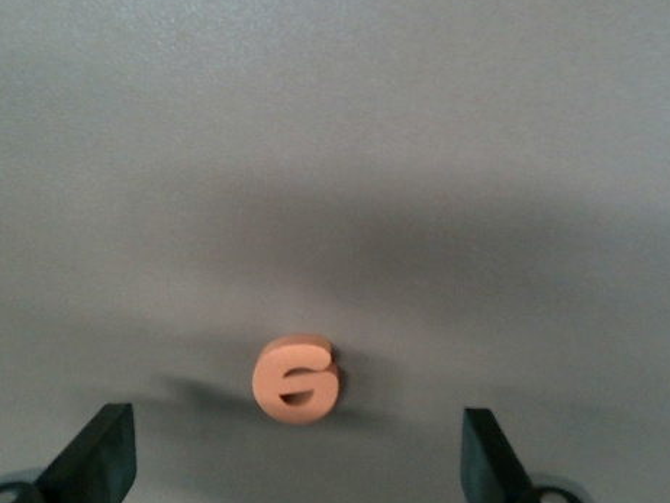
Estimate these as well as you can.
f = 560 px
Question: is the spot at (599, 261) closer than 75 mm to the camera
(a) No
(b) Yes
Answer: a

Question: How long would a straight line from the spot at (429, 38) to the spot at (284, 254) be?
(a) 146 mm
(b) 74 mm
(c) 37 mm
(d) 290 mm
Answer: b

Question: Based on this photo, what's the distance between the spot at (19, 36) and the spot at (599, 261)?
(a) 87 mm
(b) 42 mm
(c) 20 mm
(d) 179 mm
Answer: d

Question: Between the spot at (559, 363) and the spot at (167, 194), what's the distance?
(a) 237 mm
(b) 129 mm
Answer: b

